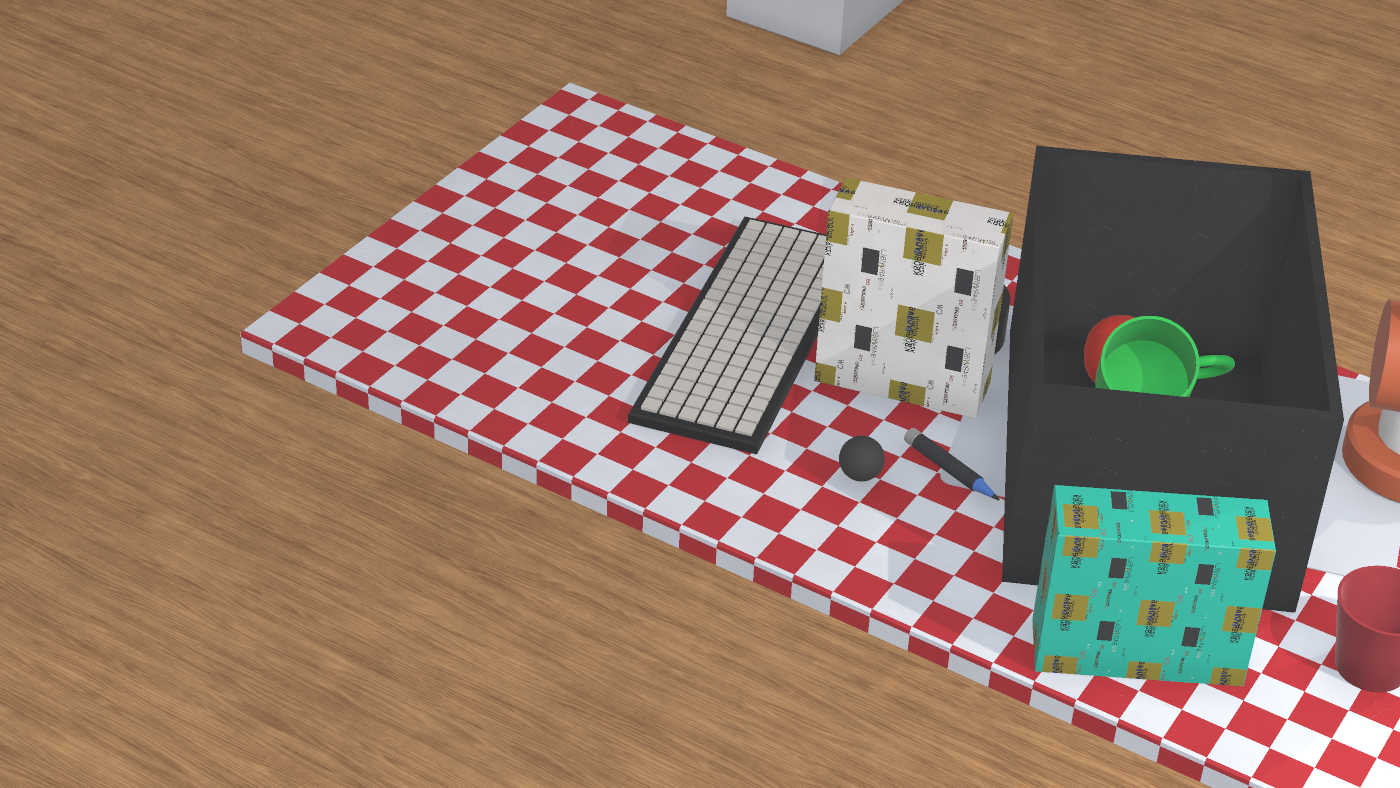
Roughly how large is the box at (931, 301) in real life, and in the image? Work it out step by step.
Actual size ≈ 17.0 cm
Endpoints: (823, 279), (998, 316)
Apparent size = sqrt((998 - 823)^2 + (316 - 279)^2) = 179 px
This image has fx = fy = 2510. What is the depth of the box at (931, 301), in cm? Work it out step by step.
Depth = focal length * actual size / apparent size = 2510 * 17.0 / 179 = 238.4 cm
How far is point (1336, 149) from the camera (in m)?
4.018
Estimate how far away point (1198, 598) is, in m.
2.095
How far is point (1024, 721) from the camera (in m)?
2.998
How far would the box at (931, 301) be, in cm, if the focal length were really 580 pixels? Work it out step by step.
Depth = focal length * actual size / apparent size = 580 * 17.0 / 179 = 55.1 cm
